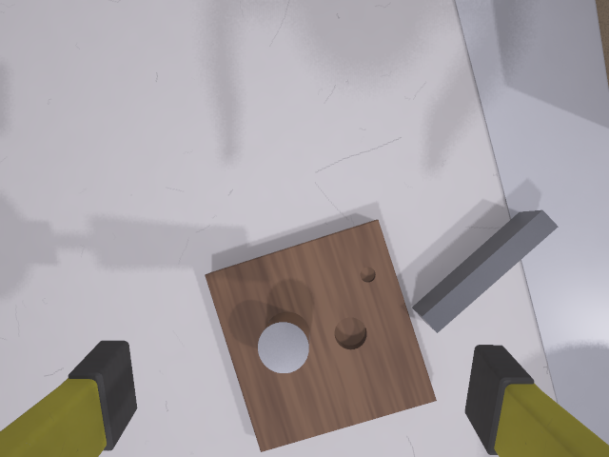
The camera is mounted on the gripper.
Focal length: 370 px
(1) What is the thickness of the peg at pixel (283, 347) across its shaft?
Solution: 1.0 inches.
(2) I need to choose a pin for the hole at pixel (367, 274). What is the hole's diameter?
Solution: 0.3 inches.
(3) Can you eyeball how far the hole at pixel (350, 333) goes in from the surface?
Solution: 0.3 inches.
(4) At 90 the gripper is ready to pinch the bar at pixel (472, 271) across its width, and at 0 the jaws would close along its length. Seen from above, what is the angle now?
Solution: 43 degrees.
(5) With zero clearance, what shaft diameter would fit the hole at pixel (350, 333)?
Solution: 0.7 inches.
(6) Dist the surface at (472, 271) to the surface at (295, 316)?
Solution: 3.8 inches.
